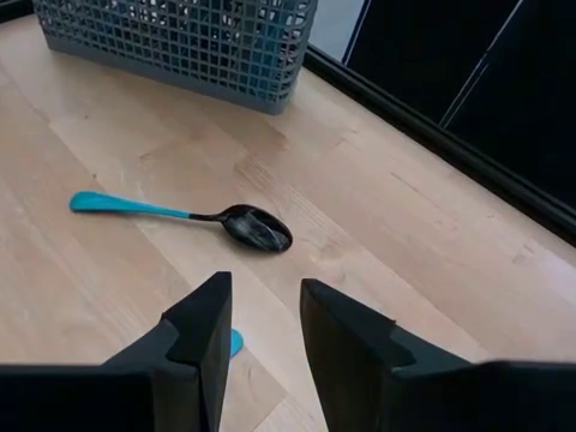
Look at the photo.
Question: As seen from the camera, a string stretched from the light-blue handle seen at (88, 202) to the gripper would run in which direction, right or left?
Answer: Right

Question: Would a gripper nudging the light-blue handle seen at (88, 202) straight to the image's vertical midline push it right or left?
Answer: Right

